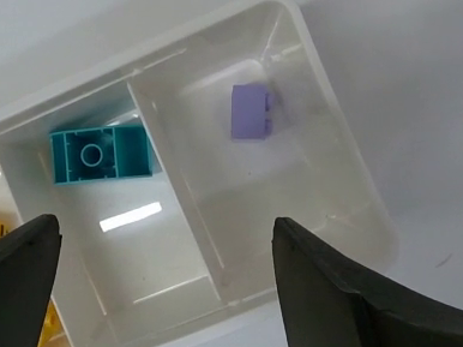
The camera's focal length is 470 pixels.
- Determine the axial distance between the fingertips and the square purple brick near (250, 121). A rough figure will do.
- 0.12 m
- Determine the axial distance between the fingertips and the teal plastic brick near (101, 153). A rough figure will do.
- 0.10 m
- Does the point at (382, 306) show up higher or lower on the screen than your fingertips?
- lower
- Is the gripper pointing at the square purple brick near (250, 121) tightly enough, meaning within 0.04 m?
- no
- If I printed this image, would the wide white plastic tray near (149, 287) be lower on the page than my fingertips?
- yes
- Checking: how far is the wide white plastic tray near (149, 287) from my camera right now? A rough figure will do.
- 0.32 m
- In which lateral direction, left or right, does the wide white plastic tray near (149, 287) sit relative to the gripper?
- left
